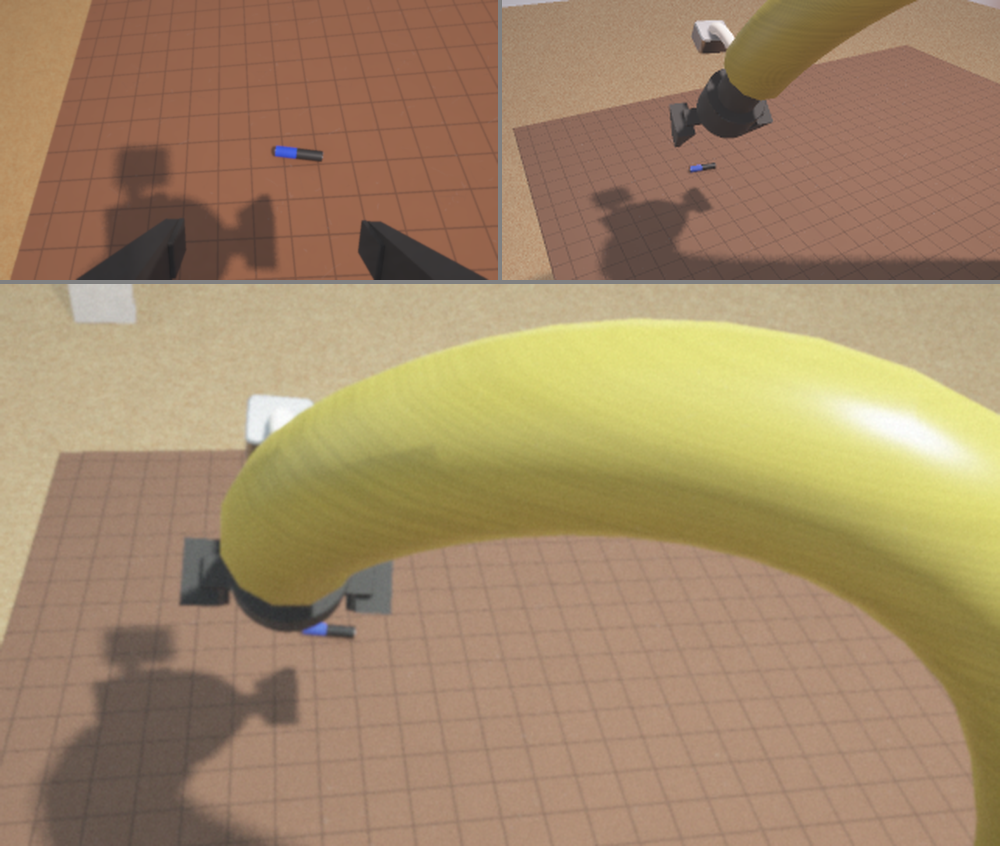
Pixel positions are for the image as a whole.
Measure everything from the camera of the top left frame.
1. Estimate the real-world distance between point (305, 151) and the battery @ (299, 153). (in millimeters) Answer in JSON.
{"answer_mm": 6}
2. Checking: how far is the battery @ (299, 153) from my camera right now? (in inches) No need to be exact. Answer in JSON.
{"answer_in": 10}
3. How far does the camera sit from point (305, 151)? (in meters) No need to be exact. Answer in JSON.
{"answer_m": 0.26}
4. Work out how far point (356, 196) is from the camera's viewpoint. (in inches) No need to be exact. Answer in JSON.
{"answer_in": 10}
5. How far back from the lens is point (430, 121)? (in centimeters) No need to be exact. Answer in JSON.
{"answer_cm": 28}
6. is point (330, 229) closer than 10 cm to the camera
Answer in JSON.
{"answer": false}
